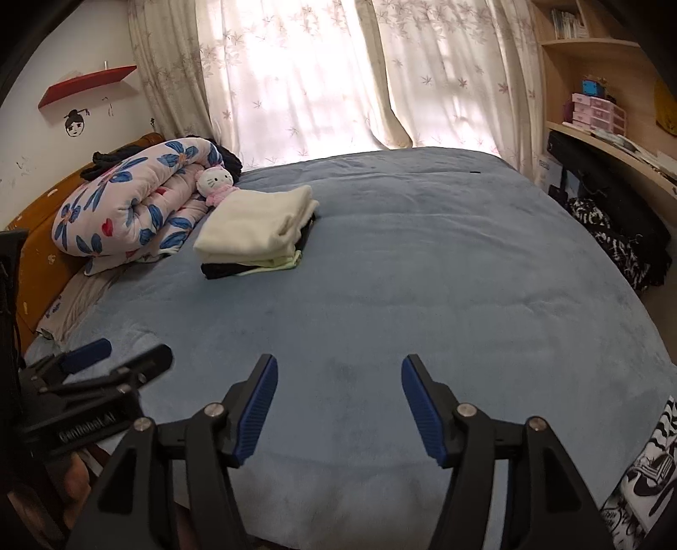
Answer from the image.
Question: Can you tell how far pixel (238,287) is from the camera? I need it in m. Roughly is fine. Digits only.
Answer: 0.54

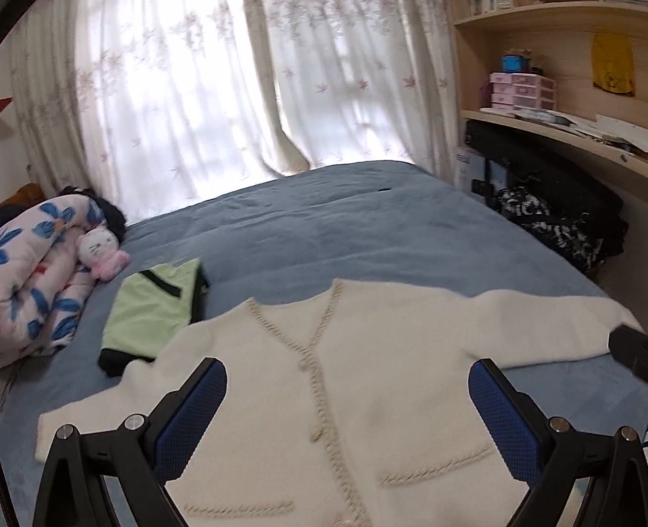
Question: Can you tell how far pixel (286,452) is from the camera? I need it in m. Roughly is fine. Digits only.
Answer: 0.33

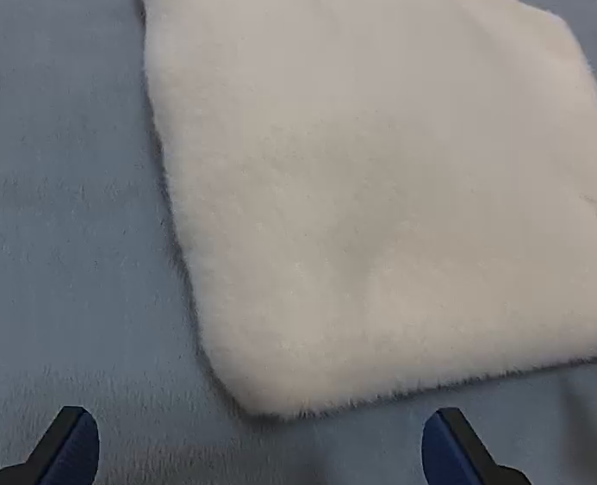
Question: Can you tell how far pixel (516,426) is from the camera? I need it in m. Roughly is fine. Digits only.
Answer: 0.25

